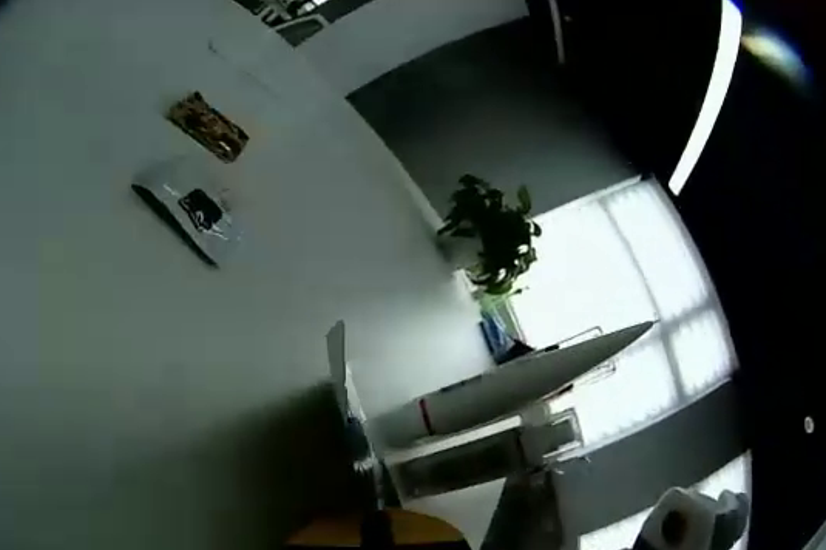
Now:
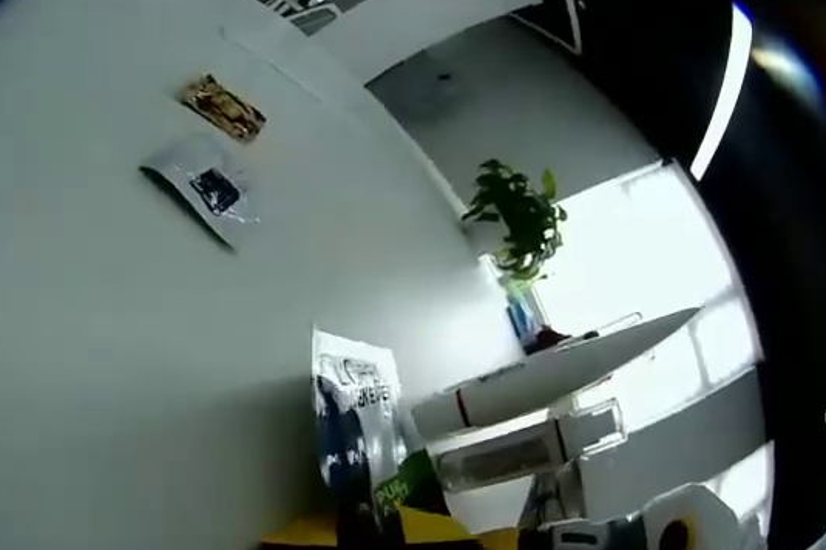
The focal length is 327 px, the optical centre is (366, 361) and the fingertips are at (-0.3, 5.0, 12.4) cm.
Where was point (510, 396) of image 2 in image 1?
[470, 406]
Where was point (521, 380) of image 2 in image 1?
[481, 391]
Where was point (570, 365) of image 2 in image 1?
[529, 376]
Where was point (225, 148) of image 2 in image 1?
[210, 167]
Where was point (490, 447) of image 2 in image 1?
[452, 455]
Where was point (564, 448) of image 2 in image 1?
[523, 456]
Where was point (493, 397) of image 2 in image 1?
[454, 407]
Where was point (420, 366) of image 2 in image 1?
[395, 378]
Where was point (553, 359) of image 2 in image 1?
[512, 370]
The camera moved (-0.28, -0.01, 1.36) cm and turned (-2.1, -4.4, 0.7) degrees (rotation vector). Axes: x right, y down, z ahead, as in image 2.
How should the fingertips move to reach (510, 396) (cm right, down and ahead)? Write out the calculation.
In image 1: (470, 406)
Lens distortion: too large to triangulate
Depth ≈ 16.9 cm
Right of the camera ≈ 8.0 cm
Down from the camera ≈ 1.9 cm
Offset = (right, down, depth) − fingertips = (8.0, 1.9, 16.9) − (-0.3, 5.0, 12.4) = (8.3, -3.1, 4.5) cm
Would the fingertips close on that exact spot? no
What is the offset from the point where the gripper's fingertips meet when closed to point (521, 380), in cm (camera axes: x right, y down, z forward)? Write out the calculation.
In image 1: (481, 391)
Lens distortion: too large to triangulate
Depth ≈ 16.5 cm
Right of the camera ≈ 8.5 cm
Down from the camera ≈ 1.1 cm
Offset = (right, down, depth) − fingertips = (8.5, 1.1, 16.5) − (-0.3, 5.0, 12.4) = (8.8, -3.9, 4.1) cm
Would the fingertips close on that exact spot? no
